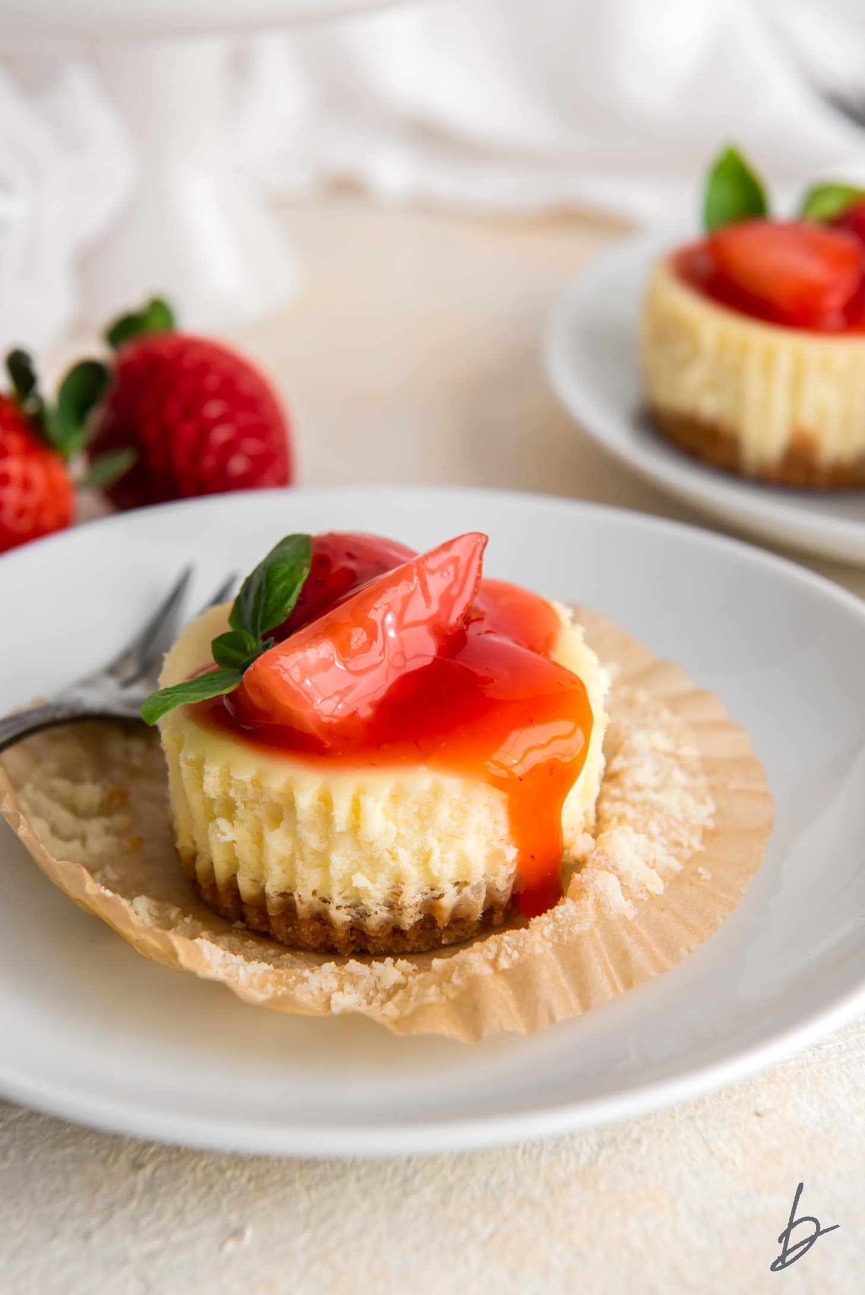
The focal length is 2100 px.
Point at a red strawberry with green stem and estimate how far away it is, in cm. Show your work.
Location: (188, 416)
Edge pixels: (108, 341), (286, 483)
Span in the image = sqrt((286 - 108)^2 + (483 - 341)^2) = 228 px
Real span ≈ 4.5 cm
Depth = focal length * real span / span in the image = 2100 * 4.5 / 228 = 41.4 cm
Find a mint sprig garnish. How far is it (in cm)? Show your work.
Location: (246, 627)
Edge pixels: (154, 723), (311, 540)
Span in the image = sqrt((311 - 154)^2 + (723 - 540)^2) = 241 px
Real span ≈ 3.4 cm
Depth = focal length * real span / span in the image = 2100 * 3.4 / 241 = 29.6 cm
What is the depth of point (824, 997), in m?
0.266
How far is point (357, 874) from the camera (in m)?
0.290
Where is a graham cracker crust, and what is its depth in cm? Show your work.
Location: (342, 933)
Edge pixels: (207, 906), (500, 925)
Span in the image = sqrt((500 - 207)^2 + (925 - 906)^2) = 294 px
Real span ≈ 4.1 cm
Depth = focal length * real span / span in the image = 2100 * 4.1 / 294 = 29.3 cm
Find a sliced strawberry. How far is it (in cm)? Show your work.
Location: (364, 644)
Edge pixels: (242, 721), (486, 542)
Span in the image = sqrt((486 - 242)^2 + (721 - 542)^2) = 303 px
Real span ≈ 4.1 cm
Depth = focal length * real span / span in the image = 2100 * 4.1 / 303 = 28.4 cm
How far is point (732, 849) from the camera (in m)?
0.299
